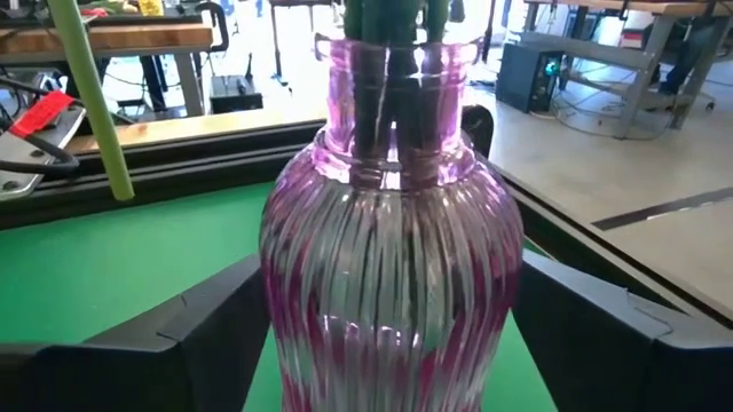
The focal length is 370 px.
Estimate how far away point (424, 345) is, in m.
0.08
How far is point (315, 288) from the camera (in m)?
0.08
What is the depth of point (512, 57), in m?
3.05
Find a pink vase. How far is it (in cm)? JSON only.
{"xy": [391, 236], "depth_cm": 7.3}
